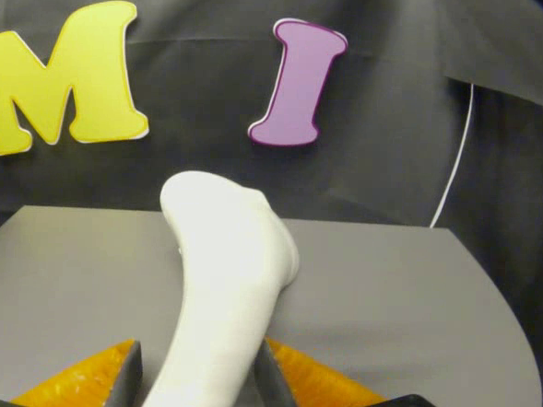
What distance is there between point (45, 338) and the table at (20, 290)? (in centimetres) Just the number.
6.1
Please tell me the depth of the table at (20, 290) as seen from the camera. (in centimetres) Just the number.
15.2
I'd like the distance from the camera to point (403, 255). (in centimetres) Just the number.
26.7
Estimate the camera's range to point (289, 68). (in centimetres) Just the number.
50.0
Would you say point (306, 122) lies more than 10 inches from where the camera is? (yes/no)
yes
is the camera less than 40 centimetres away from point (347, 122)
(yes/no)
no
